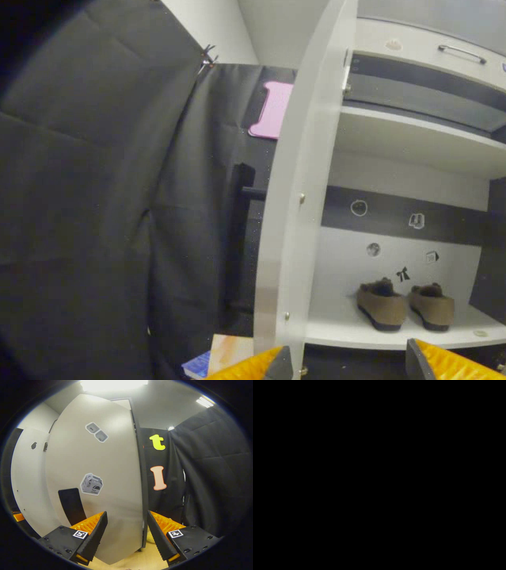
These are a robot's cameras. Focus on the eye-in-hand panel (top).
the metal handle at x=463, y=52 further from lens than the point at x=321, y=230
Nope
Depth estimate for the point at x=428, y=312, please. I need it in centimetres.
Approx. 38.5 centimetres
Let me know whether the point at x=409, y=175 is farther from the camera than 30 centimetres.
Yep
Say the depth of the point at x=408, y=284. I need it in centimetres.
Approx. 53.1 centimetres
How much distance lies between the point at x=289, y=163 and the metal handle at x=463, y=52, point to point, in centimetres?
Approx. 58.1 centimetres
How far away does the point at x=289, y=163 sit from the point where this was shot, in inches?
Approx. 5.7 inches
